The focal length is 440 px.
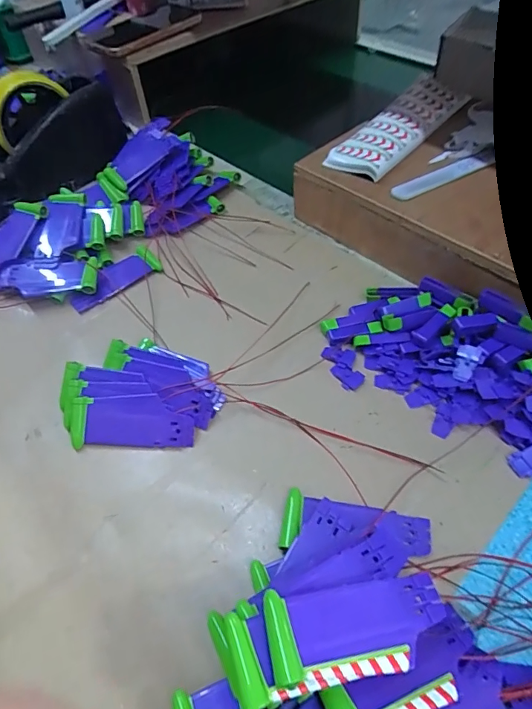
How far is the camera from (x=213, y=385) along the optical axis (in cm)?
32.8

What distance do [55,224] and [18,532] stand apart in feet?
0.926

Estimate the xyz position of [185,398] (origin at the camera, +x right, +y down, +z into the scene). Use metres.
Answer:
(-0.059, 0.033, 0.323)

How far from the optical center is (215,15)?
0.574 meters

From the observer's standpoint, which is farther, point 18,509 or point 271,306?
point 271,306

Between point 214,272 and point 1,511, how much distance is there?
258mm

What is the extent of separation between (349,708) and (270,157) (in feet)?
2.481

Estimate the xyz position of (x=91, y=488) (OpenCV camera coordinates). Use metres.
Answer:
(-0.121, 0.093, 0.305)

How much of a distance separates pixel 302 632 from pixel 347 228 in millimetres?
337

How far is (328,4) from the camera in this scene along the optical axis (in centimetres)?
65.8

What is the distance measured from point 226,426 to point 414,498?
137 millimetres

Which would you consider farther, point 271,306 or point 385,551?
point 271,306

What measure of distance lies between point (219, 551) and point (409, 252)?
285 millimetres

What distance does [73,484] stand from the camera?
307 millimetres

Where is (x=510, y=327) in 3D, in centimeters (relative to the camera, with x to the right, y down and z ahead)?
(17.8, -2.0, 32.0)

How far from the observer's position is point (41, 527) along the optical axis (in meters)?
0.293

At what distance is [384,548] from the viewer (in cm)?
24.2

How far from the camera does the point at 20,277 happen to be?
0.405 meters

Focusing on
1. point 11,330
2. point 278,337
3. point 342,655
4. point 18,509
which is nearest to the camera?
point 342,655

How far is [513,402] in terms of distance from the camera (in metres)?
0.299

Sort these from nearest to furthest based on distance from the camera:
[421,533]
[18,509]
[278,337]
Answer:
[421,533] → [18,509] → [278,337]

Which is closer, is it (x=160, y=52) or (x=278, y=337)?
(x=278, y=337)

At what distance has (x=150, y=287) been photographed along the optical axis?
0.415 meters
